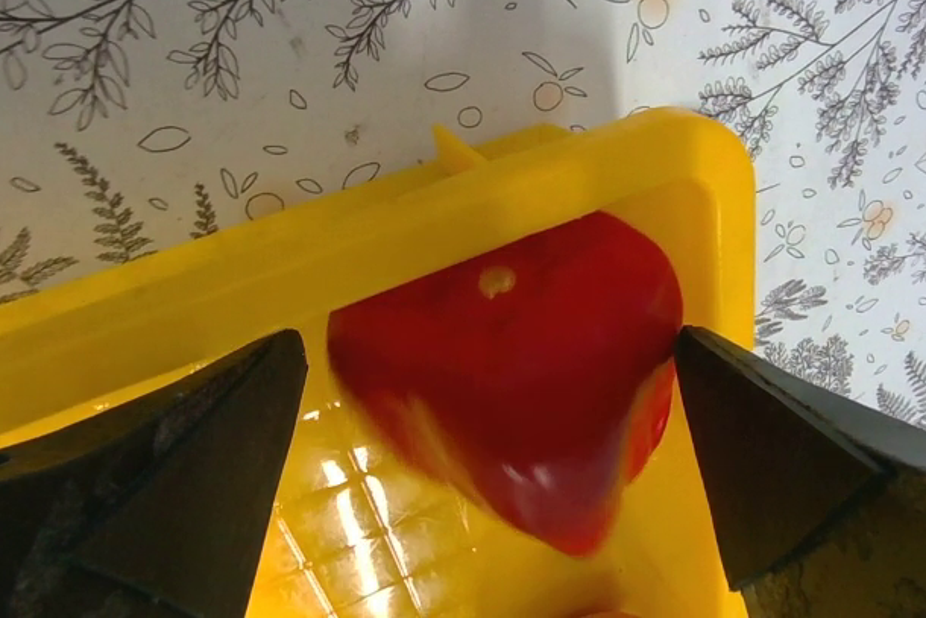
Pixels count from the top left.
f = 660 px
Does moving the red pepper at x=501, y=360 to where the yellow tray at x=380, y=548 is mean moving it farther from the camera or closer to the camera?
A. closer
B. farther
B
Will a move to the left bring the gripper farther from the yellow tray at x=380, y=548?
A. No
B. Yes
A
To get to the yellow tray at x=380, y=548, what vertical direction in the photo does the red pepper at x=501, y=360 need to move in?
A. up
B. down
B
